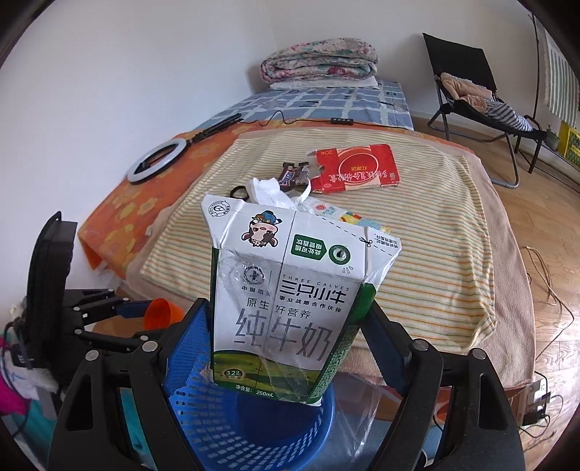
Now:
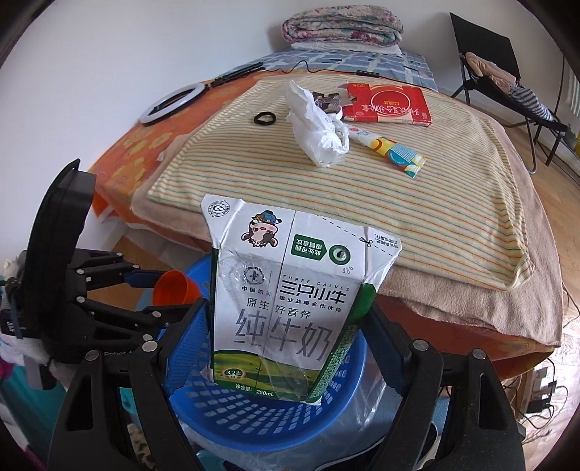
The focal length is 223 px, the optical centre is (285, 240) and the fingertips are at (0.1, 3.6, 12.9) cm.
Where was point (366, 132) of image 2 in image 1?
[332, 209]
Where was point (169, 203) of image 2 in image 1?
[159, 284]
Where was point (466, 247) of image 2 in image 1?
[422, 319]
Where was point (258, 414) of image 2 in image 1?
[254, 454]
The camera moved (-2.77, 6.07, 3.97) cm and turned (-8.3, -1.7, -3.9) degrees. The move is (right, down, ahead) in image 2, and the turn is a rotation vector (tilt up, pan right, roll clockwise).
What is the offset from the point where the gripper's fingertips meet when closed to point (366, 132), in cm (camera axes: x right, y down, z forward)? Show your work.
Match in image 1: (332, 209)
Lens distortion: too large to triangulate
Depth by eye ≈ 25.7 cm
Right of the camera ≈ 10.7 cm
Down from the camera ≈ -14.4 cm
From the fingertips = (right, down, depth) - fingertips = (10.7, -14.4, 25.7) - (0.1, 3.6, 12.9) = (10.6, -18.0, 12.8) cm
Between the fingers? no
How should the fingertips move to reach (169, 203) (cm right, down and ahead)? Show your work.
Match in image 1: (159, 284)
Lens distortion: too large to triangulate
Depth by eye ≈ 26.2 cm
Right of the camera ≈ -15.3 cm
Down from the camera ≈ -5.0 cm
From the fingertips = (right, down, depth) - fingertips = (-15.3, -5.0, 26.2) - (0.1, 3.6, 12.9) = (-15.4, -8.6, 13.3) cm
Between the fingers? no
